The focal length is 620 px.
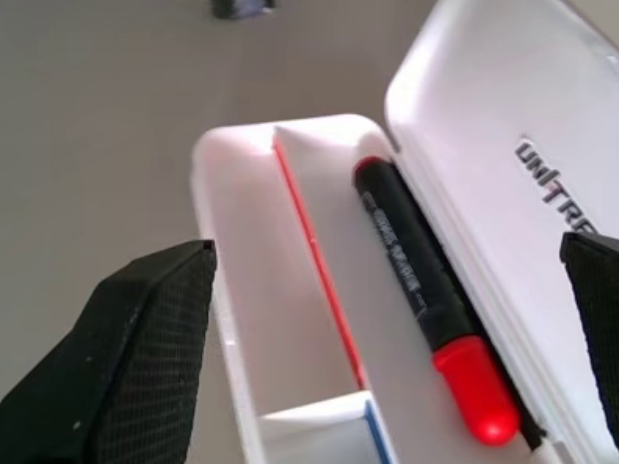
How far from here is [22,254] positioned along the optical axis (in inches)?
9.85

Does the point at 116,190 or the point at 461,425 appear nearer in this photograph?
the point at 461,425

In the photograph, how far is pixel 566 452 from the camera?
0.189 m

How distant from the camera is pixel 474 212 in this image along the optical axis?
9.28 inches

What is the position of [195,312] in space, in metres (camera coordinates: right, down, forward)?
(-0.017, 0.012, 0.093)

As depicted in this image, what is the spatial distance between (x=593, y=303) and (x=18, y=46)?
0.348 metres

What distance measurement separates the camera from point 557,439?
189 millimetres

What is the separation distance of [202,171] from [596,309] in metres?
0.194

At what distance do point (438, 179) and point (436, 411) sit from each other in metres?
0.096

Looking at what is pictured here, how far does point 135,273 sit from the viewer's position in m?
0.083

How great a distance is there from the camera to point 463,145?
9.59 inches

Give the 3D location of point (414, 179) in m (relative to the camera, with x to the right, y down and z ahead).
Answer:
(0.045, -0.023, 0.261)

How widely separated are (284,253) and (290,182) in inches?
1.33

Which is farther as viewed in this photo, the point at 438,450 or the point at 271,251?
the point at 271,251

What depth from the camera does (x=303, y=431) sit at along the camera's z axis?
19.9 centimetres

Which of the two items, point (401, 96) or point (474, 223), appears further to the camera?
point (401, 96)

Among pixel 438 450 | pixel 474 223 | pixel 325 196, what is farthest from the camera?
pixel 325 196

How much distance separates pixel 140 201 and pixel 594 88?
18.5cm

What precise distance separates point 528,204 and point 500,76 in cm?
5.2

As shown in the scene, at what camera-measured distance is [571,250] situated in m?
0.100

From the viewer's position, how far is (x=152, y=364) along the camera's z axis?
74 mm

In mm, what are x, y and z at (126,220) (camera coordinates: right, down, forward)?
(-76, -5, 261)

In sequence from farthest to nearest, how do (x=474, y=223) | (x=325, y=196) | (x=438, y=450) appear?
1. (x=325, y=196)
2. (x=474, y=223)
3. (x=438, y=450)
